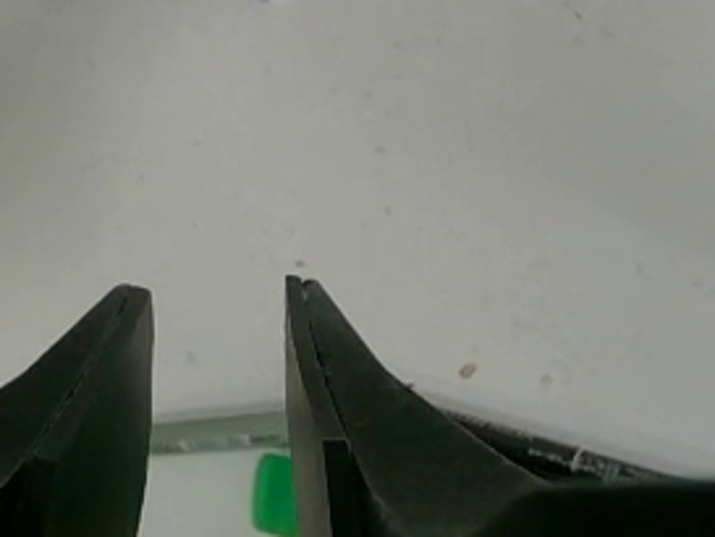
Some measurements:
The surface at (x=221, y=53) vs the surface at (x=344, y=378): is the first one farther from the camera? True or false?
True
Camera-wise, the surface at (x=1, y=121) or the surface at (x=540, y=56), which is closer?
surface at (x=540, y=56)
Which sits further from the lens, the surface at (x=496, y=53) or the surface at (x=19, y=493)?
surface at (x=496, y=53)
Estimate how far from the lens the surface at (x=656, y=161) is. Use centimeters.
30.8
What is the Euclidean distance between the surface at (x=1, y=121) and the surface at (x=344, y=378), in centimeters?
37.5
Estimate how far the surface at (x=496, y=53) lies from the surface at (x=540, y=56) in the physical scene. Use centimeters.
1.5
